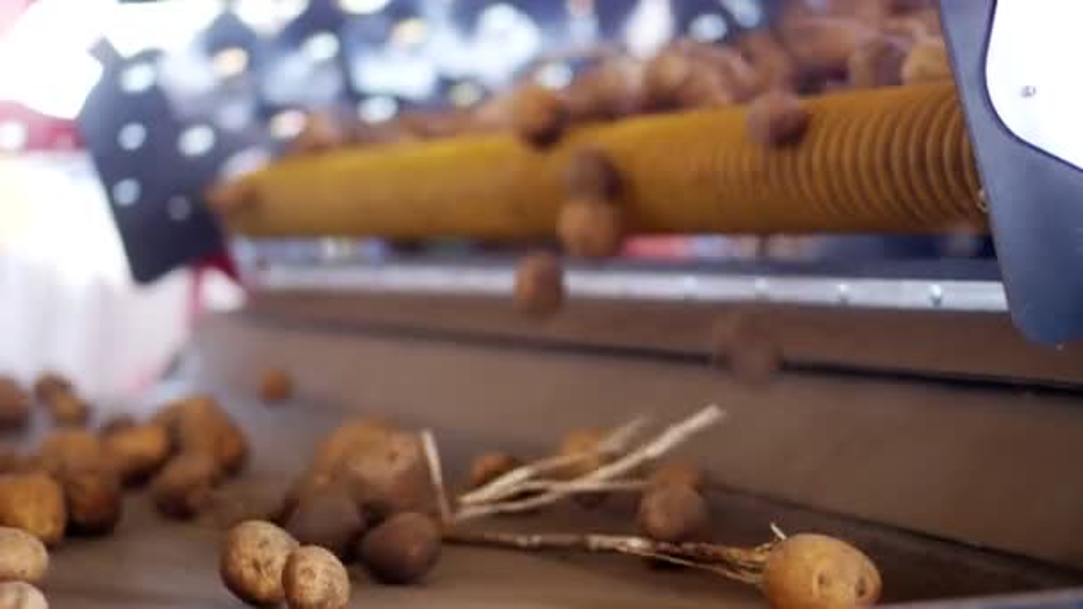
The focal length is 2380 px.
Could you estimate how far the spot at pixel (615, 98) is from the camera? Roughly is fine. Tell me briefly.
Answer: Looks like 2.2 m.
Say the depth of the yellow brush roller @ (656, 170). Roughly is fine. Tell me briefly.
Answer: I'd say 2.1 m.
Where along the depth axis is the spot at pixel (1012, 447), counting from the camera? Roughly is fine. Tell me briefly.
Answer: It's 1.7 m away.
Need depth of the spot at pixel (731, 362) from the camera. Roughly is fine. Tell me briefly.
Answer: The camera is 2.1 m from the spot at pixel (731, 362).
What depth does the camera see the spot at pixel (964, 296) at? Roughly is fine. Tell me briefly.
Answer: 1.9 m, roughly.
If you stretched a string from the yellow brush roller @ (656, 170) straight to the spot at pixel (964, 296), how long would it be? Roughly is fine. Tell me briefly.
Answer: Looks like 0.3 m.
